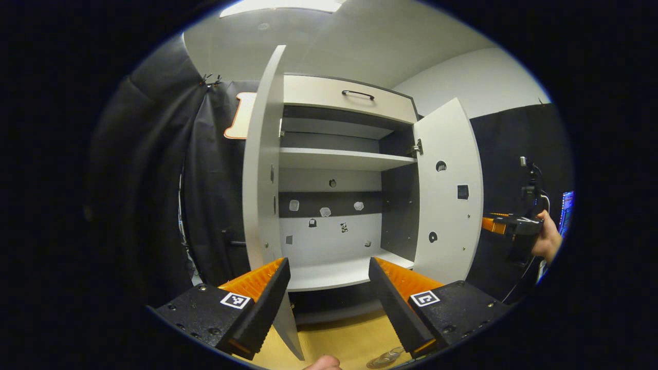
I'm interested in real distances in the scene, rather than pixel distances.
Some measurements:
How far is the spot at column 285, row 220 located from the spot at column 461, row 164?
Around 642 mm.
Can you tell how far the spot at column 461, row 164 is from the camera?
Around 332 mm.
Camera distance of the spot at column 335, row 222?
Around 672 mm.
